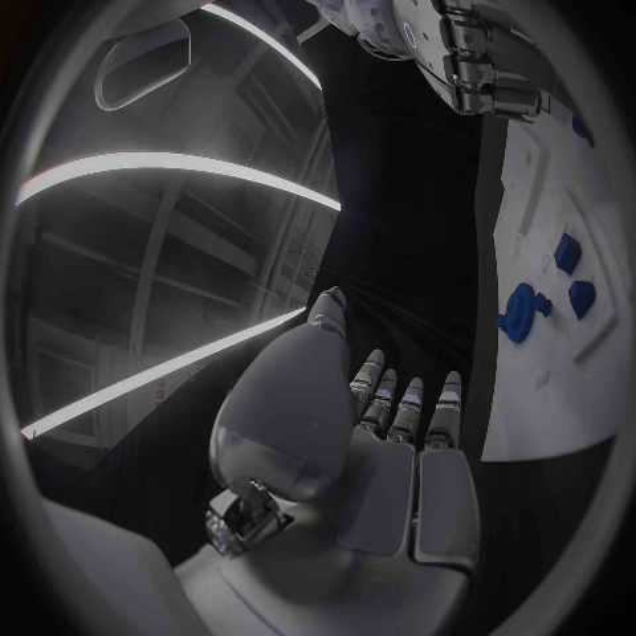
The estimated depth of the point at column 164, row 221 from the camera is 139.7 cm.
